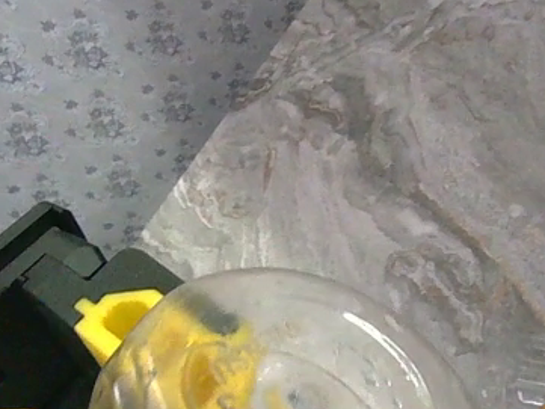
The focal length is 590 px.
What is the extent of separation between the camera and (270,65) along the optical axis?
0.676 meters

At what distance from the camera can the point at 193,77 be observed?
2.312 feet

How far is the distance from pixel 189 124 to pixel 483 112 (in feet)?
1.230

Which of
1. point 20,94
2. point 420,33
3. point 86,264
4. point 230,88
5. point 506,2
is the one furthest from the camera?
point 230,88

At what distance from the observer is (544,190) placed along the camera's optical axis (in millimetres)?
428

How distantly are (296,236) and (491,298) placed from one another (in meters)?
0.199

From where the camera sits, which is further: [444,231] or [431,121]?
[431,121]

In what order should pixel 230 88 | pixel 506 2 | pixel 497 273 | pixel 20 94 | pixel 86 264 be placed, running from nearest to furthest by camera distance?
pixel 86 264 < pixel 497 273 < pixel 506 2 < pixel 20 94 < pixel 230 88

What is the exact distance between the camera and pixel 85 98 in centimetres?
64.8

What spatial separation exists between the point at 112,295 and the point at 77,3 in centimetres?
52.7

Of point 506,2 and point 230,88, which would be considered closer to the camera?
point 506,2

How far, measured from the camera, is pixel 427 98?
52.2 centimetres

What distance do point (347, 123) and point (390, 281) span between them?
16.9cm

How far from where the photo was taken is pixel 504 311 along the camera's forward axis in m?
0.416

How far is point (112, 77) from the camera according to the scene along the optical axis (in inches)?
25.69

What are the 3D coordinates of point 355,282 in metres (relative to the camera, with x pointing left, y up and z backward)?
(-0.071, -0.067, -0.504)

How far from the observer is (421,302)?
45.9 cm

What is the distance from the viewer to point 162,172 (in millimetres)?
751

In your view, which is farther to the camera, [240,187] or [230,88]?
[230,88]

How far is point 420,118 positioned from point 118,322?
428 millimetres

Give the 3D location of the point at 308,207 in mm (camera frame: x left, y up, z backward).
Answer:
(-35, -3, -567)

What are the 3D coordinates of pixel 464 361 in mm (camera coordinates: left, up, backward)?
(-139, -114, -423)

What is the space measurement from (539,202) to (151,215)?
1.631 ft
